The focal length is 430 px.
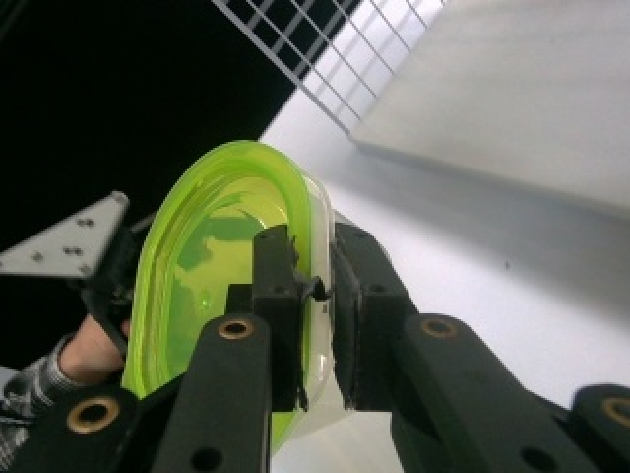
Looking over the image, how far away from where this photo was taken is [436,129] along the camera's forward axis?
1.022 ft

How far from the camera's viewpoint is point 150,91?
1.031 m

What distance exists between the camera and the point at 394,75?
382 millimetres

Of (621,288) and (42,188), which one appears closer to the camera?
(621,288)

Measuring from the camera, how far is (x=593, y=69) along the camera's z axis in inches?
9.85

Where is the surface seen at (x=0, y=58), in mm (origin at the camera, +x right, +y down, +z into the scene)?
(-680, -387, 857)

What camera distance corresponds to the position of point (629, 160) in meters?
0.213

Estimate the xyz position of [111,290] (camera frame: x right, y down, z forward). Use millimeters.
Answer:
(-139, 37, 280)

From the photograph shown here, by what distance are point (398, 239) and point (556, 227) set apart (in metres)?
0.097

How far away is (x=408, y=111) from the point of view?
34.4 cm

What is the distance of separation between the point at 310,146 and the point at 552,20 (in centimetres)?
23.1

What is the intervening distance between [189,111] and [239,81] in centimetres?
15.2

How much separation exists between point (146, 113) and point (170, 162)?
0.455 ft

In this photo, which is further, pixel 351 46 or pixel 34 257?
pixel 351 46

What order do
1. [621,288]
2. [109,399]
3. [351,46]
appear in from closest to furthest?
1. [109,399]
2. [621,288]
3. [351,46]

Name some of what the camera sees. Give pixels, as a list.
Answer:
- green bowl (199, 267)

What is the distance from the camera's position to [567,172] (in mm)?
230

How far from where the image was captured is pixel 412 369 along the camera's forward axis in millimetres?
71
